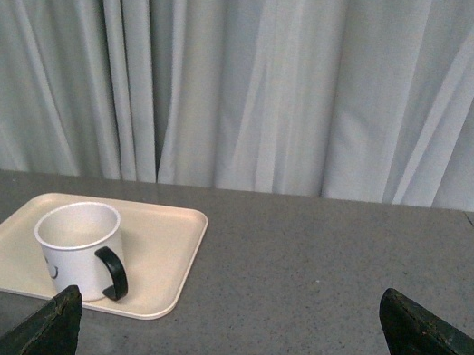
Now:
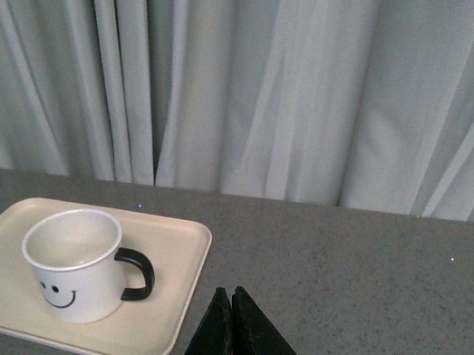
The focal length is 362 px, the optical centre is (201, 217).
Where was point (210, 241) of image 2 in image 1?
[206, 225]
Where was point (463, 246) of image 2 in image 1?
[426, 227]
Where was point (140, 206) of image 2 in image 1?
[143, 199]
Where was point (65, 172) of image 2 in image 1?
[76, 173]
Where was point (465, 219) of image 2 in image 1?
[429, 205]
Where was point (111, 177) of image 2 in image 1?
[117, 177]
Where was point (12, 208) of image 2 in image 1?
[30, 202]
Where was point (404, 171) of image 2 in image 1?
[374, 163]
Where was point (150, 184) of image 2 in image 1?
[153, 181]
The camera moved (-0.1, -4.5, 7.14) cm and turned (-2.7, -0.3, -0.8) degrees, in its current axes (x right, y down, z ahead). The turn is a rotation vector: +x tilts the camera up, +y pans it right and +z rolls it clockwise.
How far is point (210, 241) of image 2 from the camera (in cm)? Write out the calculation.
Match in image 1: (206, 225)
Lens distortion: small
With the camera's turn undone = (206, 225) rotated by (2.7, 0.3, 0.8) degrees = (208, 208)
Disparity in y = 208 − 241 = -33 px
Pixels from centre = 208 − 217 = -9 px
Depth = (focal length × move down − pixels from centre × move ahead) / disparity = (362 × (-4.5) − (-9) × 7.14) / (-33) = (-1629 − (-64.26)) / (-33) = -1564.74 / (-33) = 47.4 cm
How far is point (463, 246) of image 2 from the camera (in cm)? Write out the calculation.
Match in image 1: (426, 227)
Lens distortion: small
With the camera's turn undone = (426, 227) rotated by (2.7, 0.3, 0.8) degrees = (429, 213)
Disparity in x = 429 − 463 = -34 px
Pixels from centre = 429 − 201 = 228 px
Depth = (focal length × move right − pixels from centre × move ahead) / disparity = (362 × (-0.1) − 228 × 7.14) / (-34) = (-36.2 − 1627.92) / (-34) = -1664.12 / (-34) = 48.9 cm
